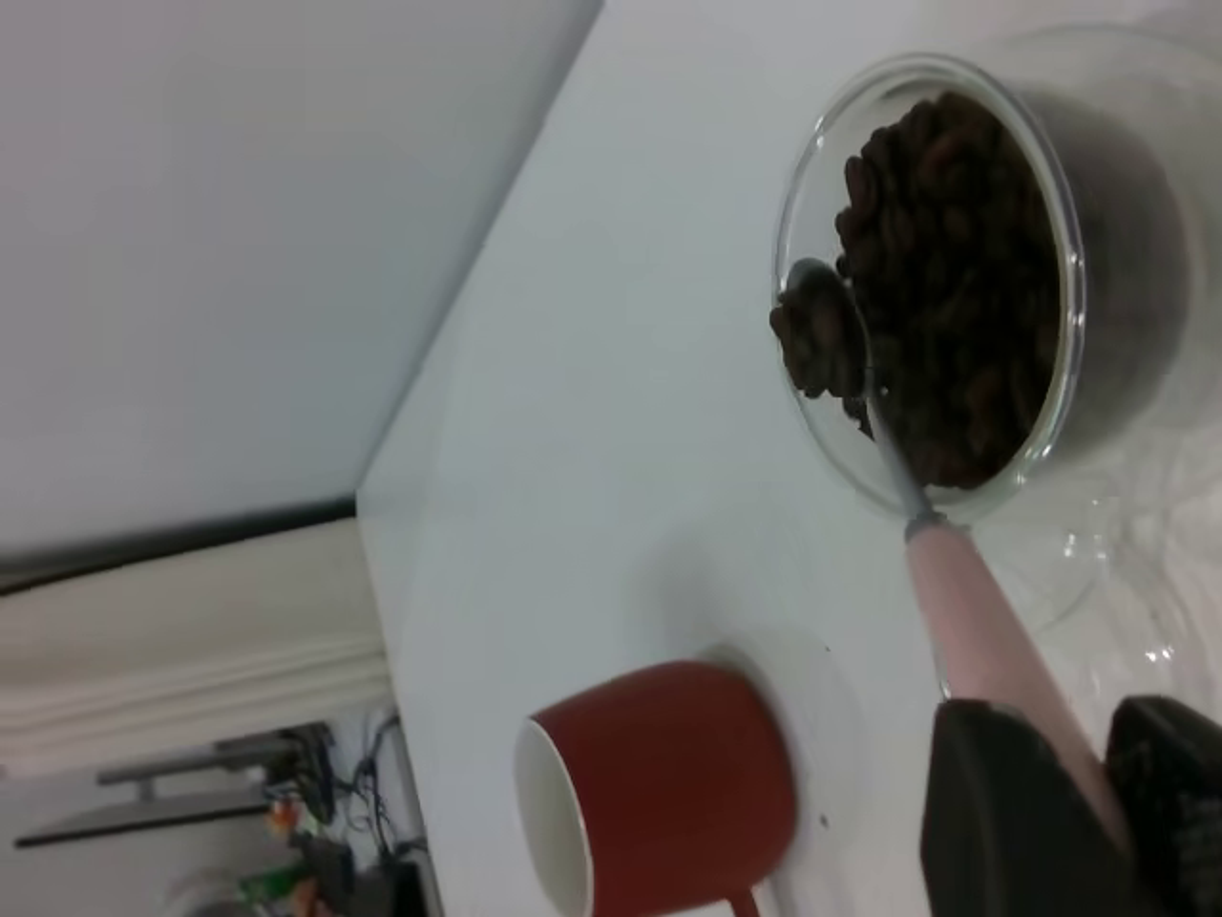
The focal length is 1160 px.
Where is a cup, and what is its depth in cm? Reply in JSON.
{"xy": [655, 778], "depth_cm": 41.2}
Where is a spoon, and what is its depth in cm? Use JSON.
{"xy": [990, 660], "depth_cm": 13.5}
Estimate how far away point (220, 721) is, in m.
1.009
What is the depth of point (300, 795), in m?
2.158
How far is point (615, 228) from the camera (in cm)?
50.5
